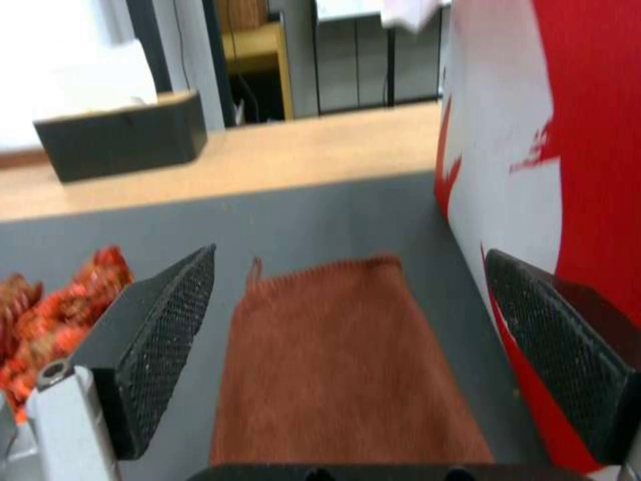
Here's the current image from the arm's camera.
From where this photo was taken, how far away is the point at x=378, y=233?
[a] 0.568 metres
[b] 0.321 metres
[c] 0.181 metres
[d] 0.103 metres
b
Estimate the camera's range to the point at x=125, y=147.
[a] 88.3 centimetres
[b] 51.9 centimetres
b
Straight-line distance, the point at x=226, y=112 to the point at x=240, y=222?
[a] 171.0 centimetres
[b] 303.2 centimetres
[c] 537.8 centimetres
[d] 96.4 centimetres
d
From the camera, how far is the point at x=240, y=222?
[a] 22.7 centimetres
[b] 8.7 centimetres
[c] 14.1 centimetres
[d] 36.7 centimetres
d
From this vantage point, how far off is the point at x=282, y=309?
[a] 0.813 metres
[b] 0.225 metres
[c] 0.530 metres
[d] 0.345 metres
b
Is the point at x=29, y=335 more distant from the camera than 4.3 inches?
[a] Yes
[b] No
a
